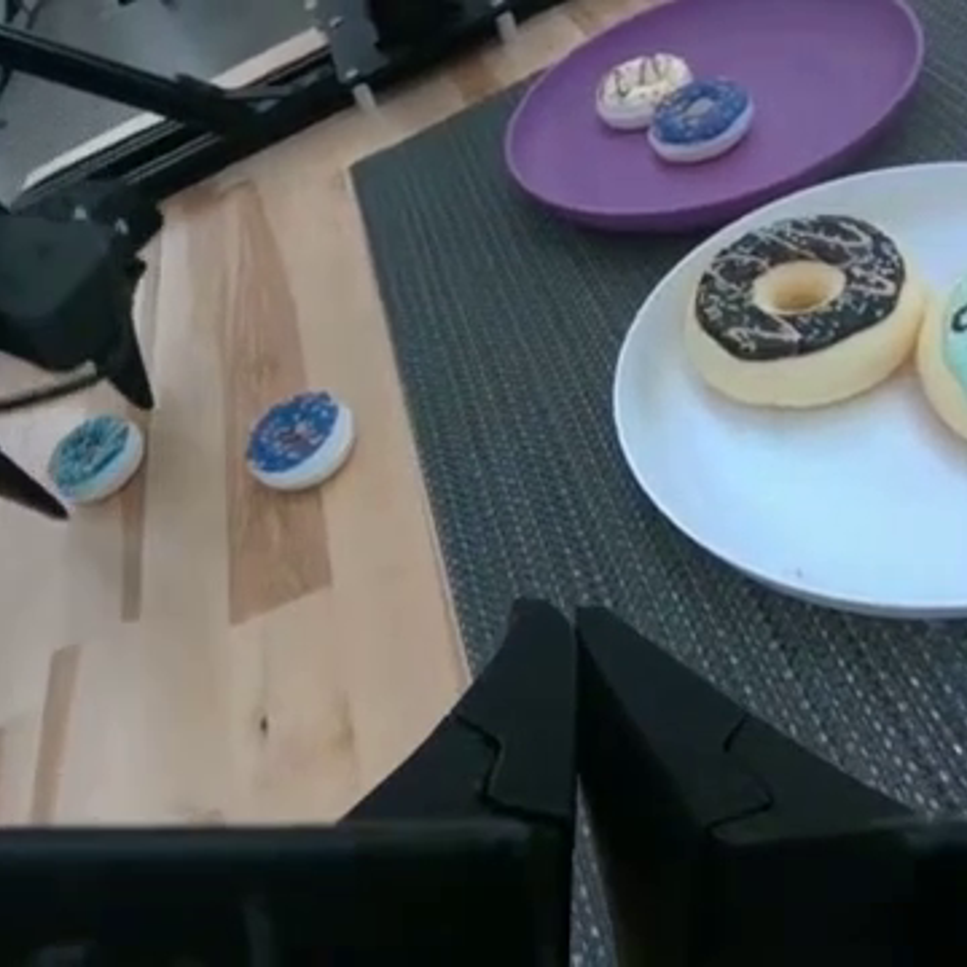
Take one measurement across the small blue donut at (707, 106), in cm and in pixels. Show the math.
Real size ≈ 4.7 cm
Opposite edges: (654, 135), (745, 90)
Size in the image = √((745 − 654)² + (135 − 90)²) = 102 px
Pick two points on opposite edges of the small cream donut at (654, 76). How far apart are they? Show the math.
Real size ≈ 5.0 cm
Opposite edges: (606, 122), (670, 54)
Size in the image = √((670 − 606)² + (122 − 54)²) = 93 px
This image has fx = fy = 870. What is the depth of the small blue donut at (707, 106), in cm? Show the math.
Depth = focal length × real size ÷ size in the image = 870 × 4.7 ÷ 102 = 40.1 cm
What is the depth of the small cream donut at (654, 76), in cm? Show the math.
Depth = focal length × real size ÷ size in the image = 870 × 5.0 ÷ 93 = 46.8 cm
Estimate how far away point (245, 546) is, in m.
0.374
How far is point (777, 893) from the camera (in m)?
0.048
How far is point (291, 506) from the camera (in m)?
0.379
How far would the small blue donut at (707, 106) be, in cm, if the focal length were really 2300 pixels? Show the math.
Depth = focal length × real size ÷ size in the image = 2300 × 4.7 ÷ 102 = 106.0 cm
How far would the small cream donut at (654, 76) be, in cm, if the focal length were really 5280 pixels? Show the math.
Depth = focal length × real size ÷ size in the image = 5280 × 5.0 ÷ 93 = 283.9 cm
